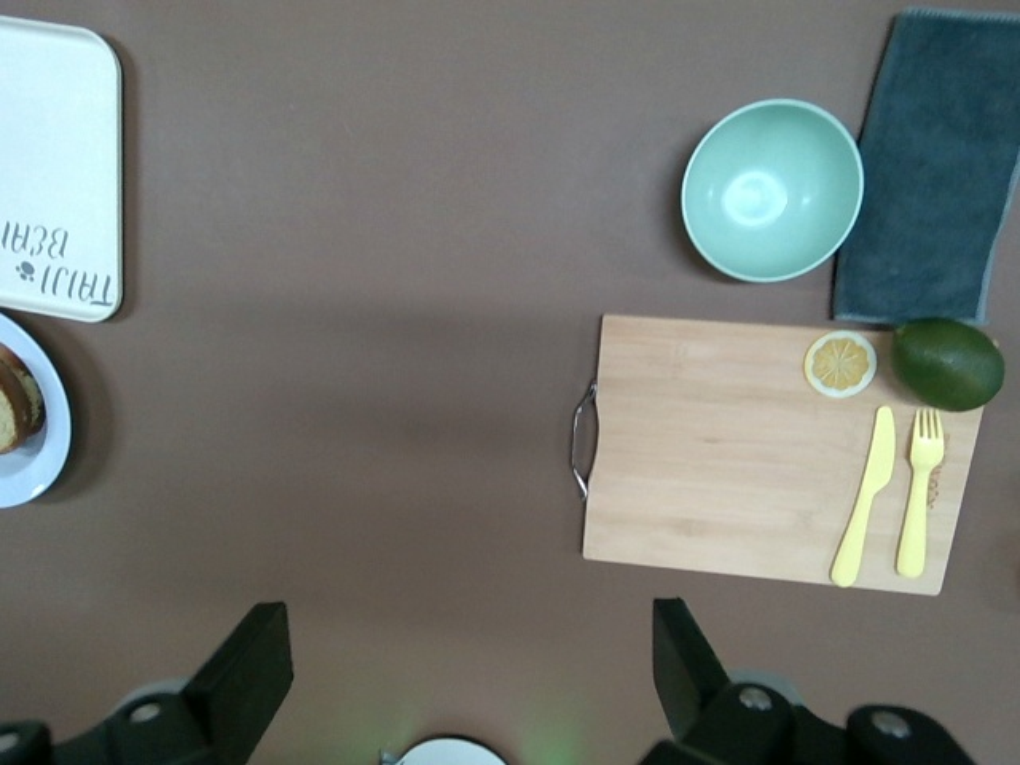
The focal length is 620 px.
What would you say the width of the green bowl near 773,179 is?
(A) 0.214 m
(B) 0.345 m
(C) 0.133 m
Answer:
C
Does the green bowl near 773,179 or the plate near 34,466 sit farther from the camera?
(A) the plate
(B) the green bowl
Answer:
A
Let's figure out how wide the slice near 840,362 is.
(A) 0.059 m
(B) 0.110 m
Answer:
A
i need the depth for the cutting board near 727,469
(A) 0.258 m
(B) 0.561 m
Answer:
B
